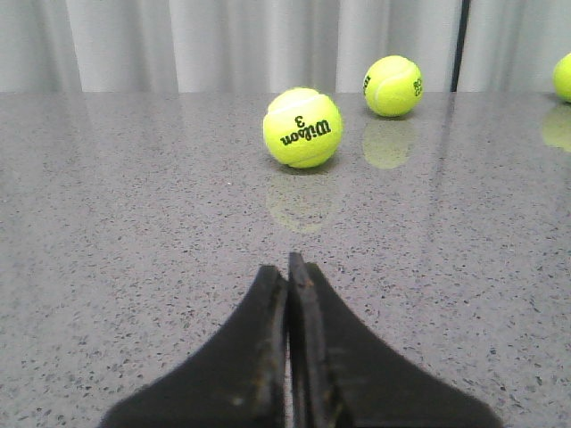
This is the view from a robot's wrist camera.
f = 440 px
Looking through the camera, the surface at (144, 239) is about 298 millimeters away.
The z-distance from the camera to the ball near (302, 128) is 364 millimeters.
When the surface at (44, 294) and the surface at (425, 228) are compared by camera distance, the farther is the surface at (425, 228).
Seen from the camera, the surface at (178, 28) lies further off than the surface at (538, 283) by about 389 millimeters.
